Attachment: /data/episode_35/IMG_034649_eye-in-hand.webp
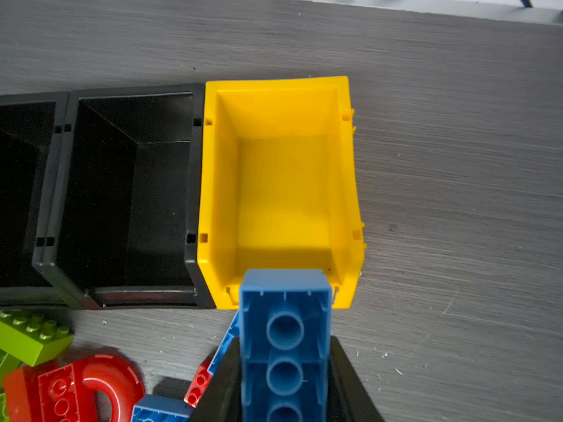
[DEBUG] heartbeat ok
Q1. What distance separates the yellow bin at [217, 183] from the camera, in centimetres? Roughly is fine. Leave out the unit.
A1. 19

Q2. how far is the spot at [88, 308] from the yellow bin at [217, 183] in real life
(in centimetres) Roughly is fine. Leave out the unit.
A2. 17

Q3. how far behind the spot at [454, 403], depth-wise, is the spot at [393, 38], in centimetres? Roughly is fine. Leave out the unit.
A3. 7

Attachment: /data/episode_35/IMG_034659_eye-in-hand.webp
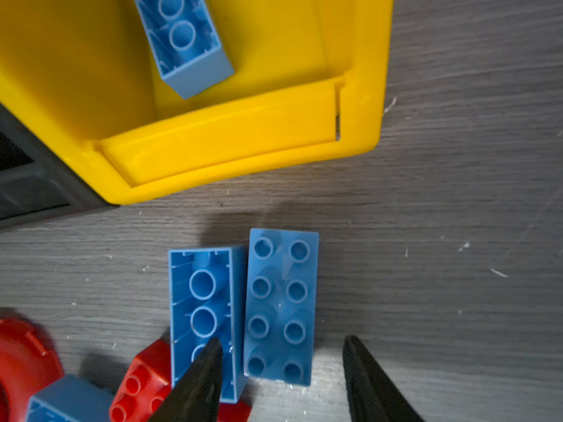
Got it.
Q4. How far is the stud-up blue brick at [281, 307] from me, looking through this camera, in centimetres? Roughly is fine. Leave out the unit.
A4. 10

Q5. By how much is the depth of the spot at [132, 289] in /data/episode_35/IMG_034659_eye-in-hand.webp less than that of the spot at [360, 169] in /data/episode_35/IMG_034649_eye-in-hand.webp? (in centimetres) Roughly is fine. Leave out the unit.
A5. 12

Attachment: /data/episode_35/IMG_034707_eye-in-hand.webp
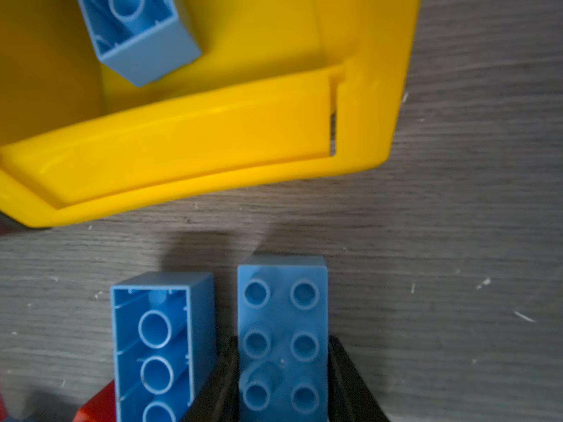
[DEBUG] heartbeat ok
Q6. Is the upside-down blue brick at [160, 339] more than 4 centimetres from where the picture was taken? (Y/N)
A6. Y

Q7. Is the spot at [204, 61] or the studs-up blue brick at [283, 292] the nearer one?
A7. studs-up blue brick at [283, 292]

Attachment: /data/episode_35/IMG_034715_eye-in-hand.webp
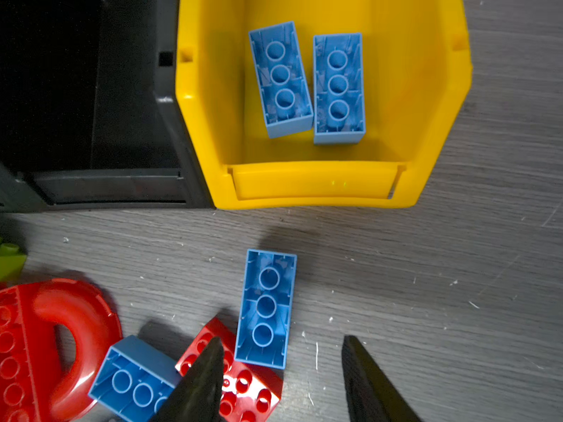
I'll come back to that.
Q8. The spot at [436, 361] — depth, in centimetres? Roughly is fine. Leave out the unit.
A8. 16

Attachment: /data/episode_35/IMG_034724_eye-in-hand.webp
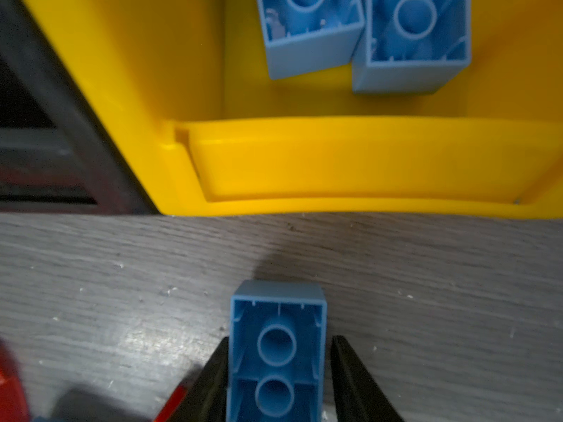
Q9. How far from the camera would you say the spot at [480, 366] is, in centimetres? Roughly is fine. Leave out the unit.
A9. 10

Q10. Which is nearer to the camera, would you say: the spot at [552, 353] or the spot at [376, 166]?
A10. spot at [376, 166]

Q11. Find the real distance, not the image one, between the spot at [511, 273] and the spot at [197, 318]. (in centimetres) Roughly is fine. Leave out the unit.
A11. 13

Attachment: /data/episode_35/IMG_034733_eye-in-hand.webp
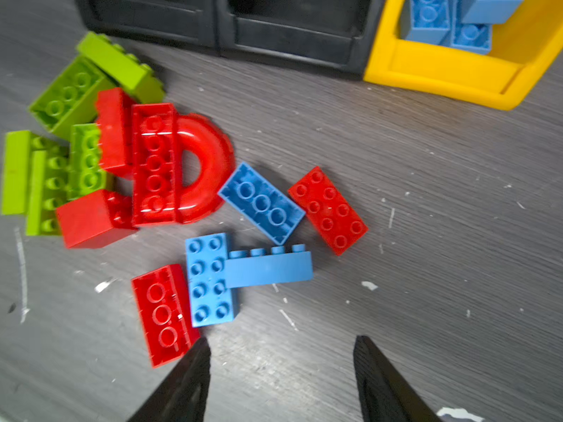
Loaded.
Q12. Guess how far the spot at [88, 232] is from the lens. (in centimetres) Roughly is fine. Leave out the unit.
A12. 18

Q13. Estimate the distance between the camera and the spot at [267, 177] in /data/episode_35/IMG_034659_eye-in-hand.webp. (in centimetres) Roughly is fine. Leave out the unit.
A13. 13

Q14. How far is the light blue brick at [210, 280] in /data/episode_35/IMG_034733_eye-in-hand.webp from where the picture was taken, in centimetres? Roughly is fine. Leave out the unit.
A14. 18

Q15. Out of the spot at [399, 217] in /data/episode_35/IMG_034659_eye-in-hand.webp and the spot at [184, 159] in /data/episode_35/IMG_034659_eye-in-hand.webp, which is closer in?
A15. spot at [184, 159] in /data/episode_35/IMG_034659_eye-in-hand.webp

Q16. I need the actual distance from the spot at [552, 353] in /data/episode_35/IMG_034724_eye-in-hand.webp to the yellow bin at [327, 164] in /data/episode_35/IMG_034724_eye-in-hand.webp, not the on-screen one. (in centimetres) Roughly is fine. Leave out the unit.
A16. 12

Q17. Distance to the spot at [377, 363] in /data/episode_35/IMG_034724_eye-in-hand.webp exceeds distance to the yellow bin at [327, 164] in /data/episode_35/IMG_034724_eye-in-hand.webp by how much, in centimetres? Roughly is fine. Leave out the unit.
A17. 4

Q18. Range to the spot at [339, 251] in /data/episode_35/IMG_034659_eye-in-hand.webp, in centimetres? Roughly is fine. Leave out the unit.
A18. 12

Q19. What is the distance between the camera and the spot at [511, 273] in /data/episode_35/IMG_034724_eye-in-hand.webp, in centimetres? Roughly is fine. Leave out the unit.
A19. 10

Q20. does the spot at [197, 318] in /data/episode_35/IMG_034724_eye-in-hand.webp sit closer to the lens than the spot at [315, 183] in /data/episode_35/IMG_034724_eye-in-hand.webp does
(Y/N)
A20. N

